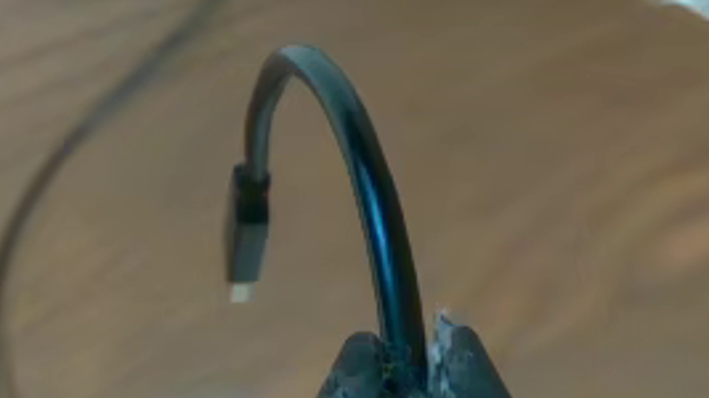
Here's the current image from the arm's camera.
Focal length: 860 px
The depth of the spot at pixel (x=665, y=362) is 378 mm.
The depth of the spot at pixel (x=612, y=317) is 385 mm.
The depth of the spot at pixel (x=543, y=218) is 398 mm.
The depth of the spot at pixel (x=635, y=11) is 413 mm.
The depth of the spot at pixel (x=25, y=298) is 421 mm.
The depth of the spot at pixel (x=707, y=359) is 376 mm.
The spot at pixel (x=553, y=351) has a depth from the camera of 385 mm.
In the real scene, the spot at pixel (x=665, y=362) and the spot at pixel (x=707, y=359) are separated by 18 mm, point to point.
